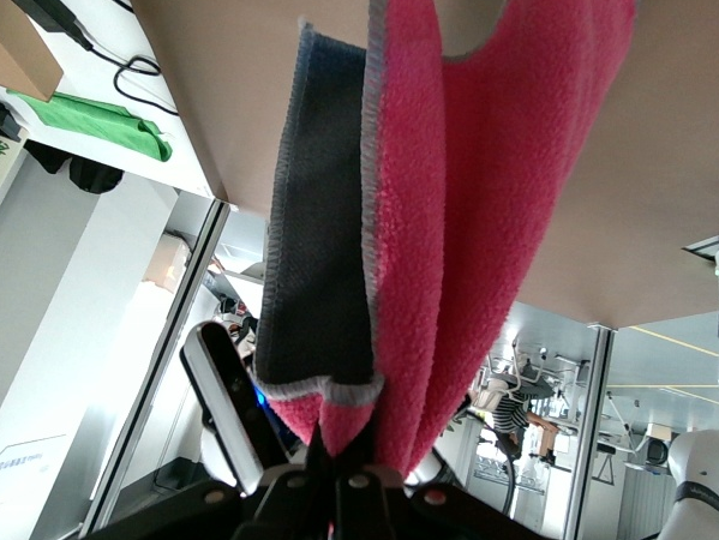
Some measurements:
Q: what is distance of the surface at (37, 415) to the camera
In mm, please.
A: 2447 millimetres
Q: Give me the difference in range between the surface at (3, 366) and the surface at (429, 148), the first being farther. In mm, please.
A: 2034 millimetres
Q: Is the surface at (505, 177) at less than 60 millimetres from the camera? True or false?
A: false
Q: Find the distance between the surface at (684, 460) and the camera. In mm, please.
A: 655 millimetres
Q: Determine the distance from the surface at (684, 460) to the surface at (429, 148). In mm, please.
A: 751 millimetres
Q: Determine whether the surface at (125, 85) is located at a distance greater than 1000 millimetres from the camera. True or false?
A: false
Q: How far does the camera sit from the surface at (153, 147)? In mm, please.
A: 1027 millimetres
